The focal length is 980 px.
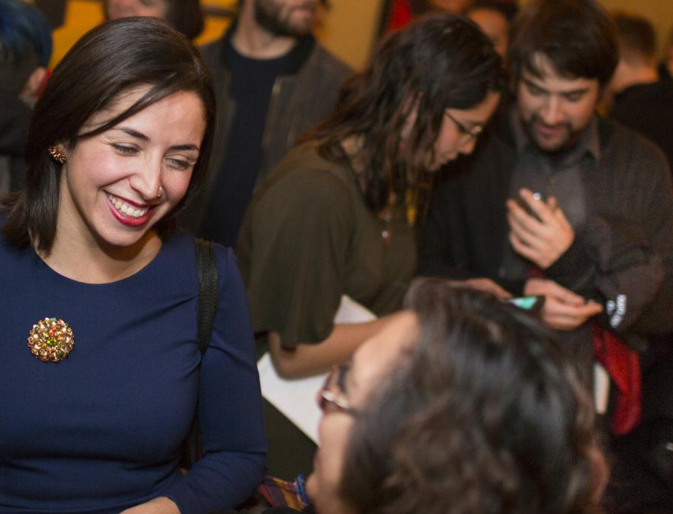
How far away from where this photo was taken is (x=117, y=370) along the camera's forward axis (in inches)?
71.5

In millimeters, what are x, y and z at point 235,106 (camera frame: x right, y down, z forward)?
(-386, -576, 3766)

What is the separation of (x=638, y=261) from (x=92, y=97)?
1.58 m

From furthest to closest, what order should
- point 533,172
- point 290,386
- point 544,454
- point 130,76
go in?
1. point 533,172
2. point 290,386
3. point 130,76
4. point 544,454

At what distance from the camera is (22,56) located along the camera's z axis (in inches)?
111

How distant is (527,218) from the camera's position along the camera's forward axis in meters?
2.72

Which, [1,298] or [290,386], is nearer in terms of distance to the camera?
[1,298]

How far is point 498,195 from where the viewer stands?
2.87 metres

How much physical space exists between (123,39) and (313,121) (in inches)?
78.5

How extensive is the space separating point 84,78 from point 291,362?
0.91 meters

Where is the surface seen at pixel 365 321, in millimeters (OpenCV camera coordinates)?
(73, 162, 2485)

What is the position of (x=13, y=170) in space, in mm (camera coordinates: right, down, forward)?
(-842, -225, 2573)

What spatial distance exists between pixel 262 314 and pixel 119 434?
0.63m

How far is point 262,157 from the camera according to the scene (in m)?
3.72

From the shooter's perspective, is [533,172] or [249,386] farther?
[533,172]

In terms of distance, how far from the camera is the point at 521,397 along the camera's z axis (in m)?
1.13

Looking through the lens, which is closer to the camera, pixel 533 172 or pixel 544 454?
pixel 544 454

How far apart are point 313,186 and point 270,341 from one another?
1.30 ft

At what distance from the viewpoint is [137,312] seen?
1.87 m

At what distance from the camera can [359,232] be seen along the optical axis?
2449mm

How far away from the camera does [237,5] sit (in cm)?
430

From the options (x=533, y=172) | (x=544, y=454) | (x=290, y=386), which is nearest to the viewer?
(x=544, y=454)

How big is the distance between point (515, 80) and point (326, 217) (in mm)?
882
